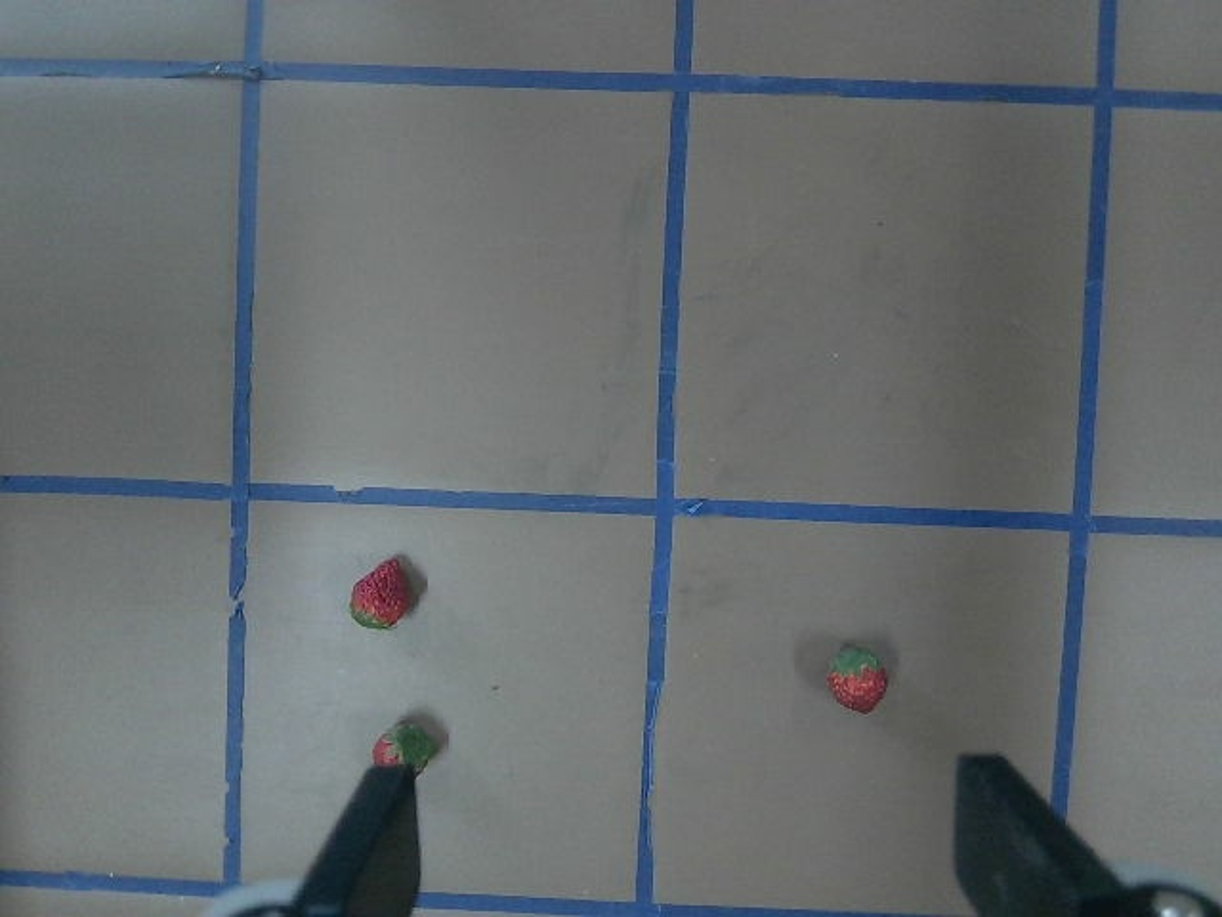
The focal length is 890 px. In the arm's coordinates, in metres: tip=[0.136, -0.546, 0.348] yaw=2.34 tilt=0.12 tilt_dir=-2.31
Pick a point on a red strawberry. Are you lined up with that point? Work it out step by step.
Red strawberry: pixel (860, 677)
Where the gripper would land: (647, 570)
Gap right in the picture ≈ 0.113 m
Gap up in the picture ≈ -0.057 m
Picture right, in the arm's axes = (cos(yaw), sin(yaw)) = (cos(2.34), sin(2.34)) = (-0.696, 0.718)
Picture up, in the arm's axes = (-sin(yaw), cos(yaw)) = (-0.718, -0.696)
Move = gap right · picture right + gap up · picture up = 0.113 · (-0.696, 0.718) + (-0.057) · (-0.718, -0.696) = (-0.038, 0.121) m
Goal = tip + move = (0.136, -0.546) + (-0.038, 0.121) = (0.098, -0.425) m
Distance to move = √((-0.038)² + 0.121²) = 0.127 m
Lined up (within 0.02 m)? 0.127 ≥ 0.02, so no
